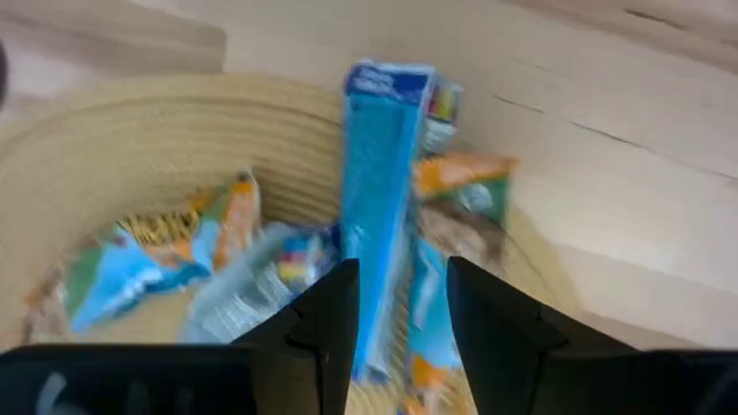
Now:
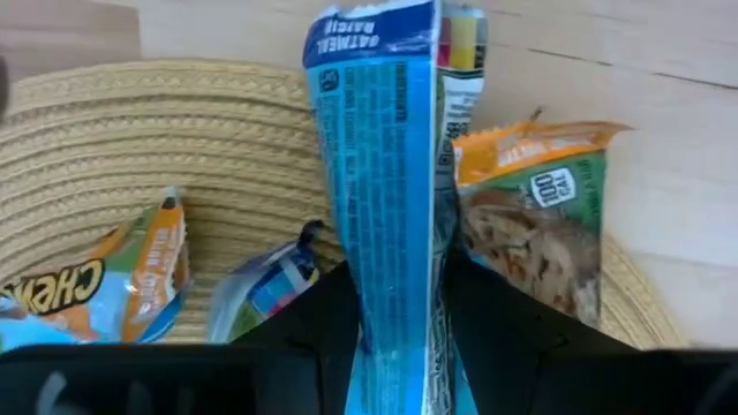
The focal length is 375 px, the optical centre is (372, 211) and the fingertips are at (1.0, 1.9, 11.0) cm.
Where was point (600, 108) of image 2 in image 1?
[533, 140]
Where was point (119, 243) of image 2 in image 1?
[209, 200]
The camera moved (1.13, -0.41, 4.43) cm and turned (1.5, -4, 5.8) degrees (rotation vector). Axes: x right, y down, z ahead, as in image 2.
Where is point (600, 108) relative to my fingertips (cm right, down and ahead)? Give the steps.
Match in image 1: (533, 140)
Lens distortion: small
Without the rotation = (533, 140) rotated by (-1.5, 4, -5.8) degrees = (556, 130)
Shift in x = 556 − 600 = -44 px
Pixels from centre = 556 − 372 = 184 px
Depth = (focal length × move right − pixels from centre × move ahead) ÷ shift = (375 × 1.13 − 184 × 4.43) ÷ (-44) = (423.75 − 815.12) ÷ (-44) = -391.37 ÷ (-44) = 8.9 cm
Right of the camera = (x − centre x) × depth ÷ focal length = (600 − 372) × 8.9 ÷ 375 = 5.4 cm
Down from the camera = (y − centre y) × depth ÷ focal length = (108 − 211) × 8.9 ÷ 375 = -2.4 cm
From the fingertips = (right, down, depth) − fingertips = (5.4, -2.4, 8.9) − (1.0, 1.9, 11.0) = (4.4, -4.3, -2.1) cm
Would the fingertips close on that exact spot? no
